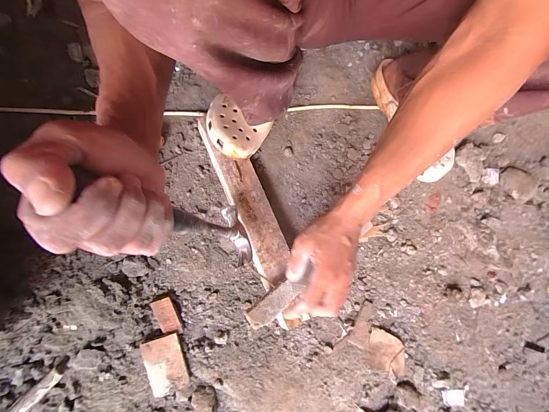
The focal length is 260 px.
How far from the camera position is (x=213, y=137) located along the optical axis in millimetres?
435

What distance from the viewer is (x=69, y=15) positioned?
0.48 meters

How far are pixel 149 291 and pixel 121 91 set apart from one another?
0.33m

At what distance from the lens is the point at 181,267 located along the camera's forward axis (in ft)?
1.48

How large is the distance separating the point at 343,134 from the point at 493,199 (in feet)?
1.14

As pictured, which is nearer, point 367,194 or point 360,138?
point 367,194

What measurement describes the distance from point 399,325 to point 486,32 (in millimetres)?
467

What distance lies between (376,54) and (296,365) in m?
0.63

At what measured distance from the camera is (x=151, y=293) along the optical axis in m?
0.44

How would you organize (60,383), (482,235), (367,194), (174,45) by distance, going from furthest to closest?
(482,235) → (60,383) → (367,194) → (174,45)

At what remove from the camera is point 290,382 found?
45.3cm

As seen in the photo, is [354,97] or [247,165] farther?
[354,97]

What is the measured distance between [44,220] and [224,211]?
25.9cm

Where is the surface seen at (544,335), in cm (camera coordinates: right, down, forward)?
(52.0, 24.8, 49.9)

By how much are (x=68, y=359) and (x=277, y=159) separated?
48.9 cm

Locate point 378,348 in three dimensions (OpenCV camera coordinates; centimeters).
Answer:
(19.1, 26.0, 47.5)

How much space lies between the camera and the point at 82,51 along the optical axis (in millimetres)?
474

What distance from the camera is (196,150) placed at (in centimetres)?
49.0

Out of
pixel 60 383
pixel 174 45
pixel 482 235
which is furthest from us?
pixel 482 235

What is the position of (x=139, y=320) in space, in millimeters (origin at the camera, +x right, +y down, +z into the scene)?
(-227, 192, 436)

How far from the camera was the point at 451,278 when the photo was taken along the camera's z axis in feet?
1.68

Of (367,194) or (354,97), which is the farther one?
(354,97)

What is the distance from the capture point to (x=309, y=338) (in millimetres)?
469
